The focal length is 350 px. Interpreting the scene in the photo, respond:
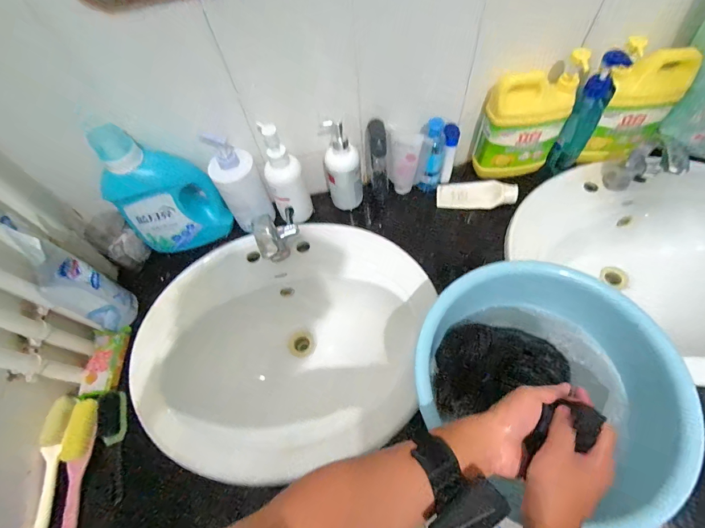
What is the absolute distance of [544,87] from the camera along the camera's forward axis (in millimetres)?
593

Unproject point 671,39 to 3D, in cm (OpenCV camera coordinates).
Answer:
(54.0, -38.0, 59.6)

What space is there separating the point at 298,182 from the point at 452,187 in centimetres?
32.9

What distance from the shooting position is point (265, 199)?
70.6 cm

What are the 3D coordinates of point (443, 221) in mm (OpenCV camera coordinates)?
(199, -94, 773)

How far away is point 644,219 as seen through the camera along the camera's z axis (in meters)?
0.75

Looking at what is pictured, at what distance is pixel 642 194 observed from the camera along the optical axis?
748mm

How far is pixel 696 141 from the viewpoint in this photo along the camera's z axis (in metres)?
0.70

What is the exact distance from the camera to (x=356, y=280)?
28.33 inches

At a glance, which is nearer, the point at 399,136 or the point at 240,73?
the point at 240,73

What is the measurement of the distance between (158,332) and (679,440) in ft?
2.52

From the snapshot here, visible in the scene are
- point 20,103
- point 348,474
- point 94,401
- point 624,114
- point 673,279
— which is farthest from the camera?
point 673,279

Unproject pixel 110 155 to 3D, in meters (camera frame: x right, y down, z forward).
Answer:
(-0.375, -0.168, 0.546)

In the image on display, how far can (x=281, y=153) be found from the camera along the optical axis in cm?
61.8

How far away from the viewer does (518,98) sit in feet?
1.98

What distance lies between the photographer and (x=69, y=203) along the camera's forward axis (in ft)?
2.12

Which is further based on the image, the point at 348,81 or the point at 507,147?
the point at 507,147

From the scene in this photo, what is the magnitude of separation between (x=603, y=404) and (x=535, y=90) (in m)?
0.51

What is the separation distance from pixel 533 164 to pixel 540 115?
117mm

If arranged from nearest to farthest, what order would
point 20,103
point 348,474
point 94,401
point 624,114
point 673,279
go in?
point 348,474 → point 20,103 → point 94,401 → point 624,114 → point 673,279

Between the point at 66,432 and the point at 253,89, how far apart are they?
62.0 cm

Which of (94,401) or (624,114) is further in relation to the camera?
(624,114)

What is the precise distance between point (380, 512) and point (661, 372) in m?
0.40
